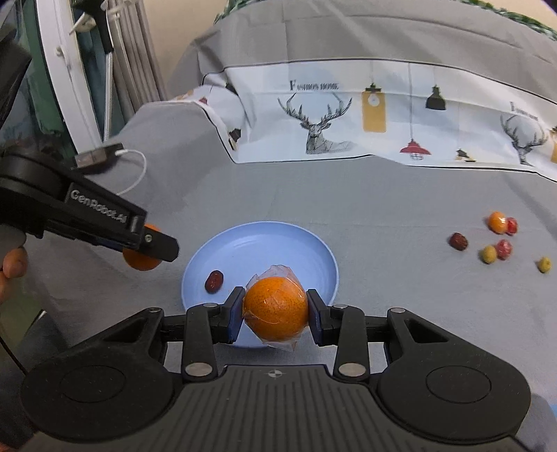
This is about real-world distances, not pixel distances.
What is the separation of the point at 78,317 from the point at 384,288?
0.37 m

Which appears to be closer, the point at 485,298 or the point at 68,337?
the point at 68,337

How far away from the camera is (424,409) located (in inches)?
1.52

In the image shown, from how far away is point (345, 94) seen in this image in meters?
0.58

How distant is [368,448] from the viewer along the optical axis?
0.03 metres

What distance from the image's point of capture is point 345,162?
0.53m

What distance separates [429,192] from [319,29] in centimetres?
47.8

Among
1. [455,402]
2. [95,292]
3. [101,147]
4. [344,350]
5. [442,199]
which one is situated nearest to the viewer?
[455,402]

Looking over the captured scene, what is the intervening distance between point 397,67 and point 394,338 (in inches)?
25.63

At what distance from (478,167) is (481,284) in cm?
34.7

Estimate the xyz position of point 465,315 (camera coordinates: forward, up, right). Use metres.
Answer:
(0.248, -0.102, 0.233)

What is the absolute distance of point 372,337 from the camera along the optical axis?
3.49 inches

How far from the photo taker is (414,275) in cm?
31.0

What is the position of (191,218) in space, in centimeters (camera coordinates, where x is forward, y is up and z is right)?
(42.6, 2.5, -14.5)

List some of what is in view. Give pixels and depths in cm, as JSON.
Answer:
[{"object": "date", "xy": [213, 281], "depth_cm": 32.2}]

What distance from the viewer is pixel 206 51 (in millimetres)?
608

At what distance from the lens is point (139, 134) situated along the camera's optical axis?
0.40 m

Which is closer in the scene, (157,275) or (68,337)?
(68,337)
